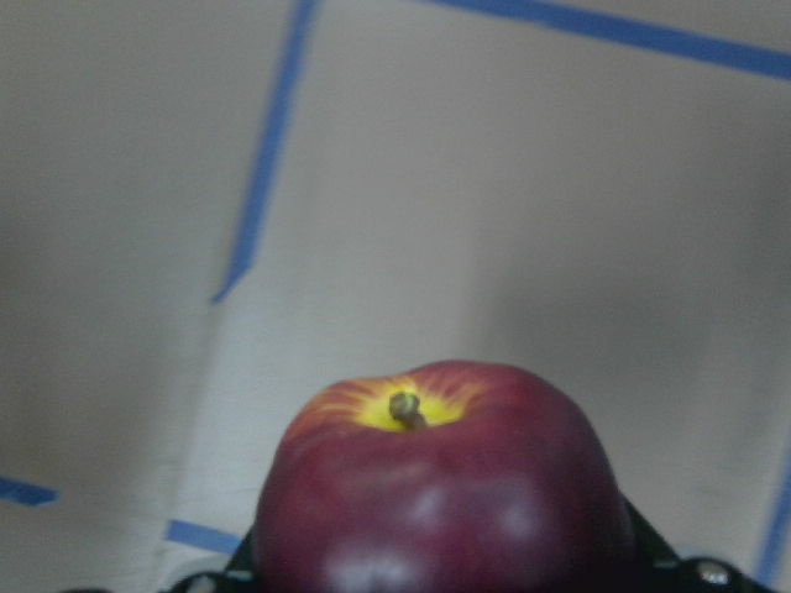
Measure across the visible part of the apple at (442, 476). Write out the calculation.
Physical size ≈ 7.2 cm
Edges: (267, 476), (613, 476)
Size in pixels = 613 - 267 = 346 px
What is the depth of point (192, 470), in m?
0.256
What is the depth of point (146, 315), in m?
0.253
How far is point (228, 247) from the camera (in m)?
0.249
